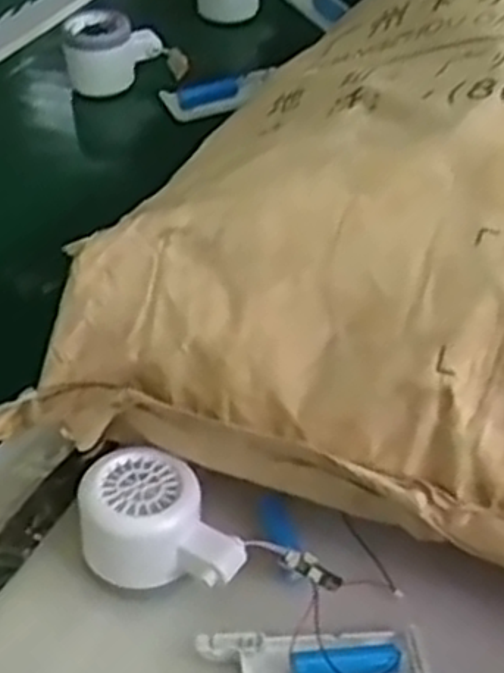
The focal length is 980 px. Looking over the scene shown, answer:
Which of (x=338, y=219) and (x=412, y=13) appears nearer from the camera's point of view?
(x=338, y=219)

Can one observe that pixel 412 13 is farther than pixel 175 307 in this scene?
Yes

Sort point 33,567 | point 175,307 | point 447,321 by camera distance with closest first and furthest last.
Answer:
point 447,321 < point 175,307 < point 33,567

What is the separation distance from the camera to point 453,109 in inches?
16.79

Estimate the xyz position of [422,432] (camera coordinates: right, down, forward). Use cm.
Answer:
(6.8, 3.8, 39.2)

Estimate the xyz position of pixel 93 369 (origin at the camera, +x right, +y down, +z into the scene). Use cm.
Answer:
(-7.2, 1.5, 44.3)

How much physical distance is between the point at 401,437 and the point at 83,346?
14.7cm

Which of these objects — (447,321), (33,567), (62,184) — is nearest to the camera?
(447,321)

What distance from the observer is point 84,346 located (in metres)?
0.439

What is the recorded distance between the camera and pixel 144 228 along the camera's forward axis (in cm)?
43.2

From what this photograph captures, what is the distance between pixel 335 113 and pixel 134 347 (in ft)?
0.468

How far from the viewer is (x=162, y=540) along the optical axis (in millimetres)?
454

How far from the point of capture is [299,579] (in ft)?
1.503

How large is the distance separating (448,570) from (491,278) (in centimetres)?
16.7

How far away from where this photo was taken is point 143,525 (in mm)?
450

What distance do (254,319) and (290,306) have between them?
1.6 centimetres

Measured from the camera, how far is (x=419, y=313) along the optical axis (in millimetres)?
385

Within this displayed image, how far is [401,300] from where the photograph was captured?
0.388m

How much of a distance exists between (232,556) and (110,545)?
2.27 inches

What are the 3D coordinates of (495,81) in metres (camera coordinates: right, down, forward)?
(0.102, -0.106, 0.431)

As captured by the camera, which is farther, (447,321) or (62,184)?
(62,184)

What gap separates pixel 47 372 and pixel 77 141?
1.618ft

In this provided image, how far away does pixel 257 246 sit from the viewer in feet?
1.354
